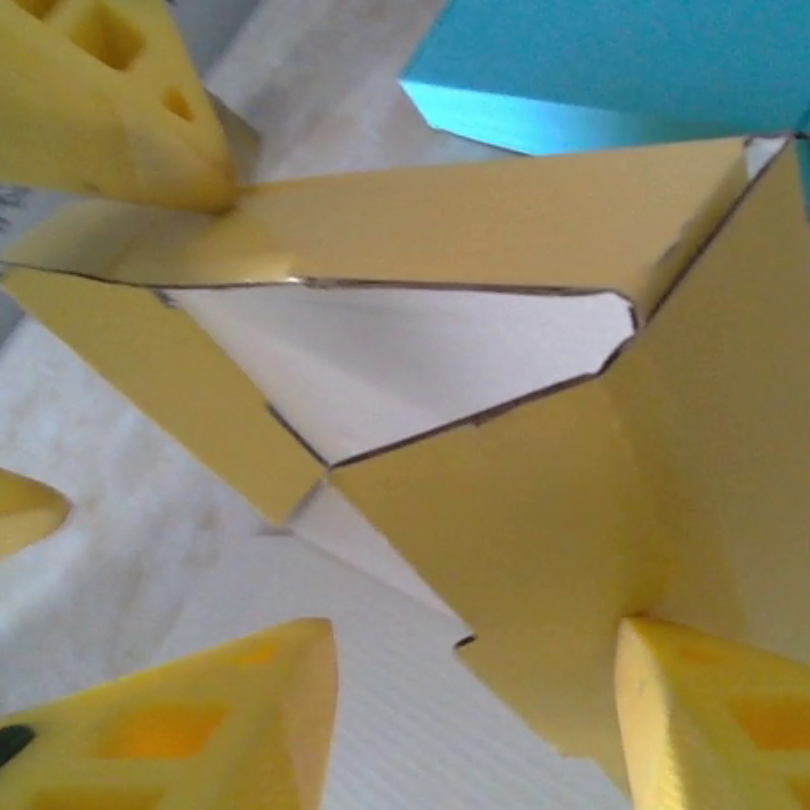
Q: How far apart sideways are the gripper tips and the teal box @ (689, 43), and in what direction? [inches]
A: 2.6 right
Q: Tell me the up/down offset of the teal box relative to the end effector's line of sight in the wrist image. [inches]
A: 3.0 up
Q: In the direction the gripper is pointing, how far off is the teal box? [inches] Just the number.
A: 6.8
